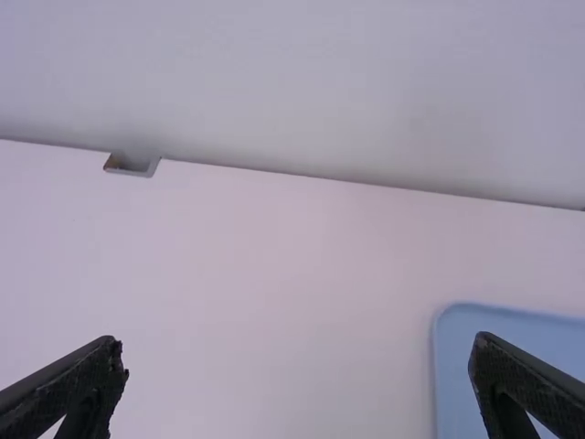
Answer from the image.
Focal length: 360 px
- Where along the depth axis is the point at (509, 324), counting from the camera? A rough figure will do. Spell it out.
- thirty-four centimetres
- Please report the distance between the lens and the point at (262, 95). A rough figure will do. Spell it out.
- thirty-eight centimetres
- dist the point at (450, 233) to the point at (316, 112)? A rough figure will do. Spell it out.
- twenty centimetres
